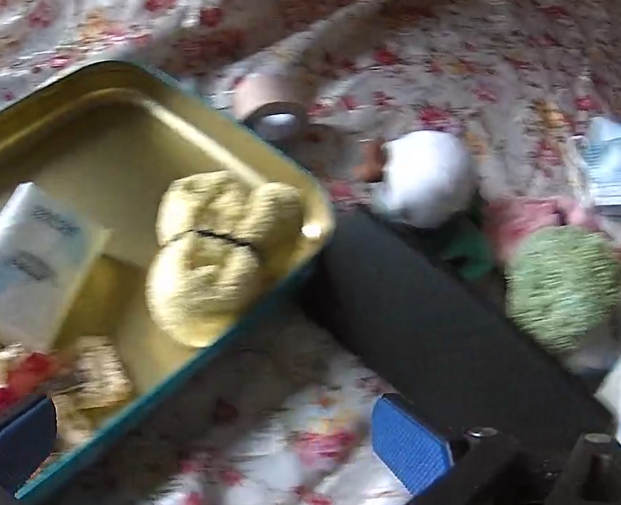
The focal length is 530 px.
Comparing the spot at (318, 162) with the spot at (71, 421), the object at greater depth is the spot at (318, 162).
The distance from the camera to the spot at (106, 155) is 12.1 inches.
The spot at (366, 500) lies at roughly 8.5 inches from the camera.
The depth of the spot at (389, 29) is 16.6 inches.
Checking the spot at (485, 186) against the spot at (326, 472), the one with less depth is the spot at (326, 472).
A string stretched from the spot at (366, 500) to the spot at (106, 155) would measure 9.7 inches.
